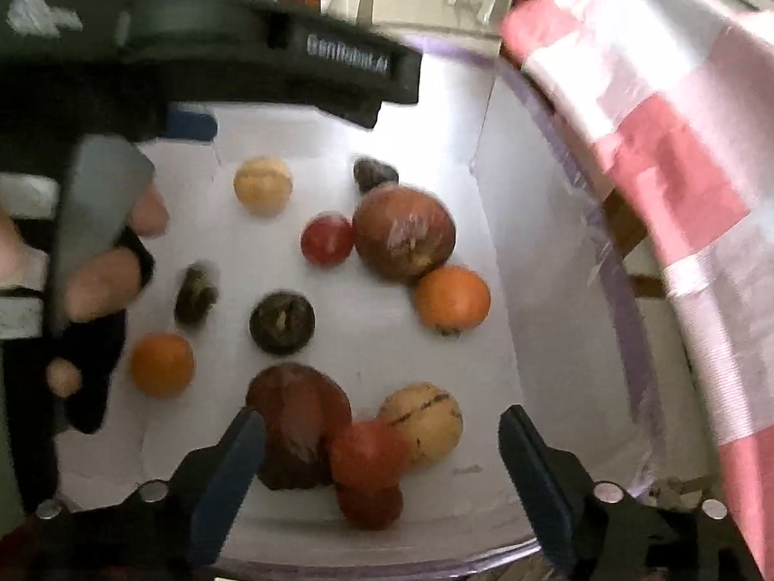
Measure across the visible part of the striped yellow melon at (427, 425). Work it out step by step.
Physical size ≈ 4.3 cm
Endpoints: (405, 386), (445, 458)
Size in the image = √((445 - 405)² + (458 - 386)²) = 82 px
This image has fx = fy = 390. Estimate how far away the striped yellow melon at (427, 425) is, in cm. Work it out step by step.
Depth = focal length · physical size / size in the image = 390 · 4.3 / 82 = 20.5 cm
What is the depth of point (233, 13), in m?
0.06
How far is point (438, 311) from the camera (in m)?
0.24
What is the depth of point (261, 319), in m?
0.23
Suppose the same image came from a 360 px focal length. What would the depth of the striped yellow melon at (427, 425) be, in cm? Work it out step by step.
Depth = focal length · physical size / size in the image = 360 · 4.3 / 82 = 18.9 cm
